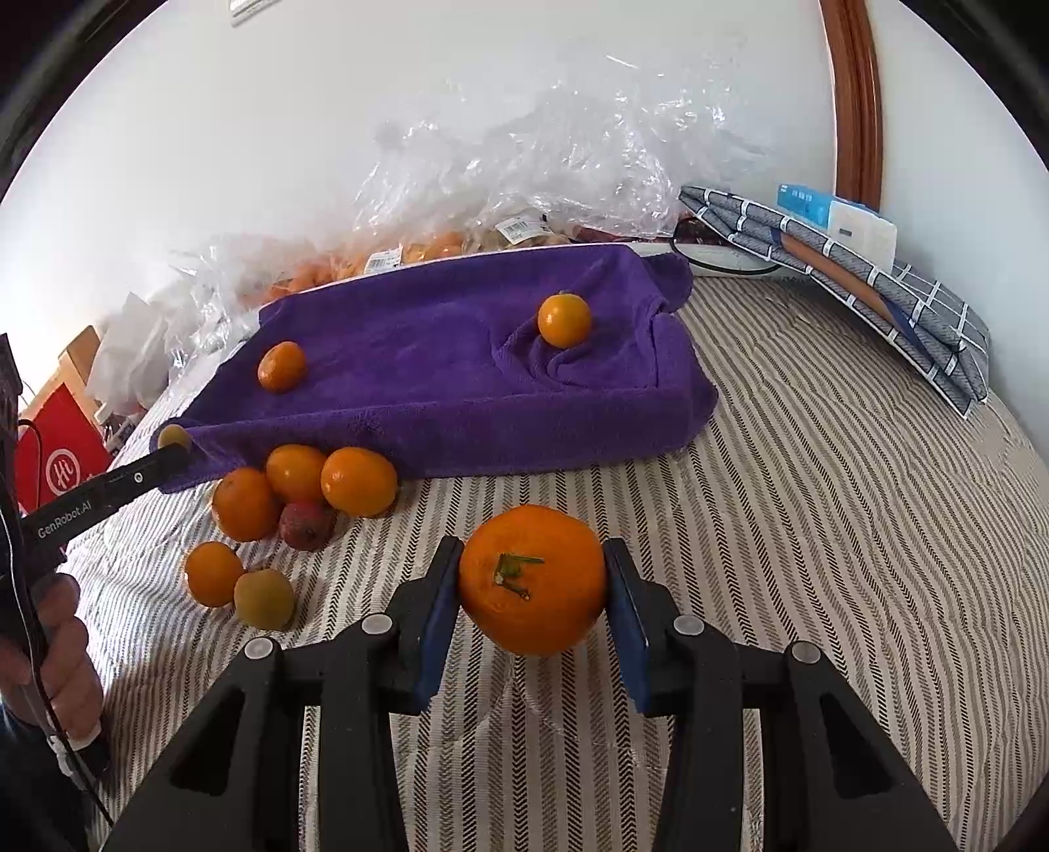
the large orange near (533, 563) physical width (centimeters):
4
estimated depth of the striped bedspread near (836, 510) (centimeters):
14
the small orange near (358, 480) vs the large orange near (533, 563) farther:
small orange
